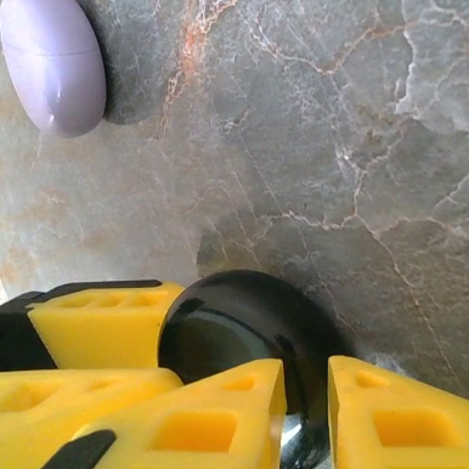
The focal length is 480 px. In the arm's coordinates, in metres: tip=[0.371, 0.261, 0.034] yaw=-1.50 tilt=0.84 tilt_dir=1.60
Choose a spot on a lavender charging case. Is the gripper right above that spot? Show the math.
Lavender charging case: pixel (51, 51)
Spot straight below the gripper: (313, 372)
Error right in the picture: about -0.103 m
Error up in the picture: about 0.053 m
Picture right, in the arm's axes = (cos(yaw), sin(yaw)) = (cos(-1.50), sin(-1.50)) = (0.071, -0.997)
Picture up, in the arm's axes = (-sin(yaw), cos(yaw)) = (0.997, 0.071)
Move = error right * picture right + error up * picture up = -0.103 * (0.071, -0.997) + 0.053 * (0.997, 0.071) = (0.046, 0.106) m
New position = tip + move = (0.371, 0.261) + (0.046, 0.106) = (0.417, 0.367) m
Length of the move = sqrt(0.046^2 + 0.106^2) = 0.116 m
Lined up (within 0.02 m)? 0.116 >= 0.02, so no
